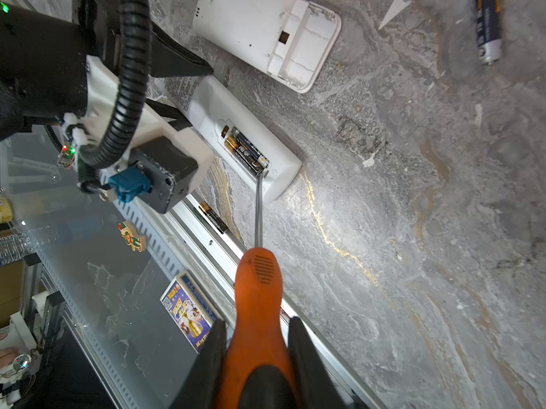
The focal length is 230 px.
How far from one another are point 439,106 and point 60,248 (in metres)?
0.673

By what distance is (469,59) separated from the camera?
0.149 meters

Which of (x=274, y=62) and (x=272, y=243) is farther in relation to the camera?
(x=272, y=243)

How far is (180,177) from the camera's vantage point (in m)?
0.122

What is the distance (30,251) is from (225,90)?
27.74 inches

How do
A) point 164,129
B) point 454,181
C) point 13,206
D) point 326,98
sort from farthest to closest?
point 13,206, point 326,98, point 454,181, point 164,129

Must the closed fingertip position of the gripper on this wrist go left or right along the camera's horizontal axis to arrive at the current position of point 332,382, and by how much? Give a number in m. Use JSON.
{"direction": "right", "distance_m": 0.025}

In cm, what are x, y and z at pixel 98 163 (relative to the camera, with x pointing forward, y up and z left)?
(10.4, 1.9, 8.5)

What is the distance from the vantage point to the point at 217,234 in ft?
0.892

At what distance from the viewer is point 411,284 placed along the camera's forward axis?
0.628 feet

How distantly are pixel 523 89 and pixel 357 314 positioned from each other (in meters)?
0.185

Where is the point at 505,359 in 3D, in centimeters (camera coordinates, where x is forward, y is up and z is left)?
(17.7, -10.2, -16.2)

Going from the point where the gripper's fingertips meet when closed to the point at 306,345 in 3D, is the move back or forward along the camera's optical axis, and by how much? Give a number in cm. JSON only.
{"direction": "back", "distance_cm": 1.7}

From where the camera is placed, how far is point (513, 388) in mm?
179

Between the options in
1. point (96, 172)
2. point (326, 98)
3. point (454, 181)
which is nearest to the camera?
point (96, 172)

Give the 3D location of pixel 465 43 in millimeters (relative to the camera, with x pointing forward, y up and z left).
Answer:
(148, 92, -116)

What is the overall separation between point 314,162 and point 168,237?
0.704ft

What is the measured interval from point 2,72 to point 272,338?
0.593 ft

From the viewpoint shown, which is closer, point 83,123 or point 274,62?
point 83,123

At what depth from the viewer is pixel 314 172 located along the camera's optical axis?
0.668ft

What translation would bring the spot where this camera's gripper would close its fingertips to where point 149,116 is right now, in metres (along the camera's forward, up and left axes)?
(0.033, 0.097, 0.063)

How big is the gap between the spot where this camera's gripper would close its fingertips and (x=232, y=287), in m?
0.196

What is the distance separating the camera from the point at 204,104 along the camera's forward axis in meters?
0.210

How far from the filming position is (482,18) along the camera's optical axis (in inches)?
5.42

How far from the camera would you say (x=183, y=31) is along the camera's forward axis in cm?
22.7

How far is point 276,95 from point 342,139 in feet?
0.225

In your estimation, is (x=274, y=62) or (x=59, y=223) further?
(x=59, y=223)
